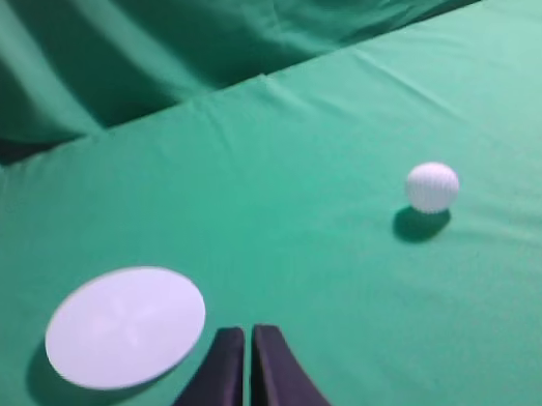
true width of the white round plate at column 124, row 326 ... 11.7 cm
